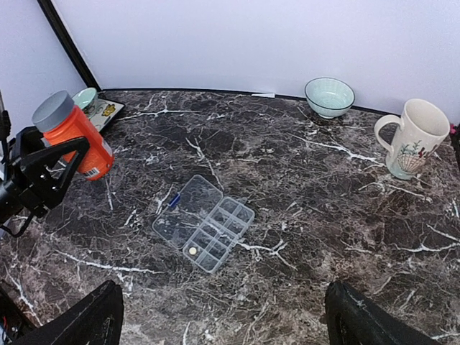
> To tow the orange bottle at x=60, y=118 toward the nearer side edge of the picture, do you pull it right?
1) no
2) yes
1) no
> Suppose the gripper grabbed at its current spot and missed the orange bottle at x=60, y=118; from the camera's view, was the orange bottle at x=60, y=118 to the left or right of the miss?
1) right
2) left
2) left
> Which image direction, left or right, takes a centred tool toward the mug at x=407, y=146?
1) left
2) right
2) right
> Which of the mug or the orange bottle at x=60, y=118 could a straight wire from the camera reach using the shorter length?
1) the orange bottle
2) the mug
1) the orange bottle
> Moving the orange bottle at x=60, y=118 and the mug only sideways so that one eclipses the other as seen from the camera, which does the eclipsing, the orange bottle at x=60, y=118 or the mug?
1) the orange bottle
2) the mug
1) the orange bottle
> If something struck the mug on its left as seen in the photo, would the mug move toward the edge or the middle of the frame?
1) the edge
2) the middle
1) the edge
